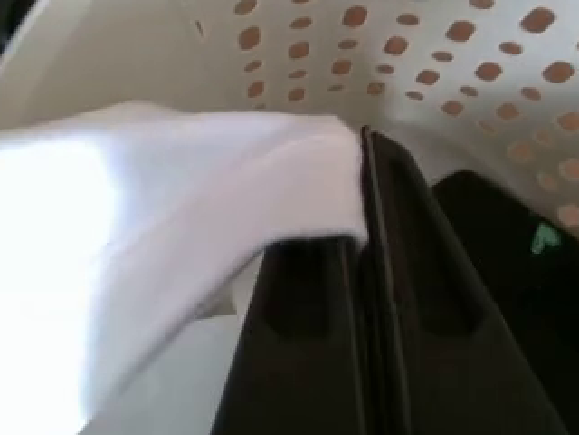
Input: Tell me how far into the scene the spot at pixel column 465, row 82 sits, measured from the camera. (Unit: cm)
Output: roughly 40.8 cm
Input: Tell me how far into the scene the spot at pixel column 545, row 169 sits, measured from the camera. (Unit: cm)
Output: roughly 43.4 cm
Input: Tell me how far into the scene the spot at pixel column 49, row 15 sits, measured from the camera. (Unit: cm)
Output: roughly 23.3 cm
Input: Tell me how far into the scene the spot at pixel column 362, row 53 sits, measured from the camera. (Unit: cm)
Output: roughly 39.6 cm
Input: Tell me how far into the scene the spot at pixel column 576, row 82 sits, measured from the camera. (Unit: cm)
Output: roughly 35.5 cm
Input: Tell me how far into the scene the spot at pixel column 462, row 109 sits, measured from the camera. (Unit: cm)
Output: roughly 43.8 cm
